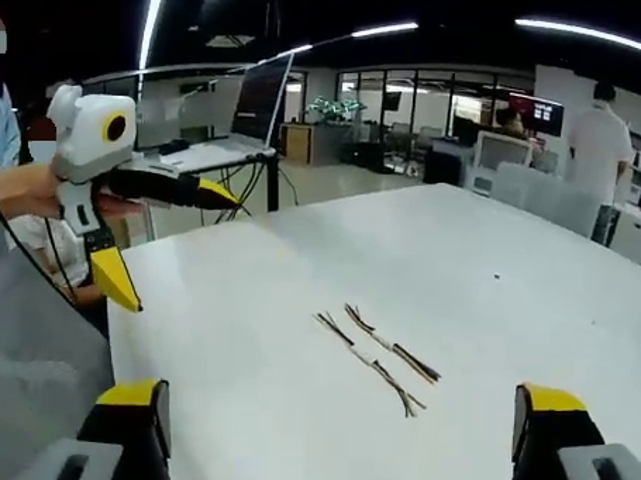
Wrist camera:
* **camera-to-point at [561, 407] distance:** 6.3 cm
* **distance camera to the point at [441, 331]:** 34.9 cm
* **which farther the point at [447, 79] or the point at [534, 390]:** The point at [447, 79]
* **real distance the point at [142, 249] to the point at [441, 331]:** 56.1 cm
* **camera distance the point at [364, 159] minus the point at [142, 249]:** 478.9 cm
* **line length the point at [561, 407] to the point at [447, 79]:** 609.8 cm
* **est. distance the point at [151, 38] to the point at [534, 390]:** 606.5 cm
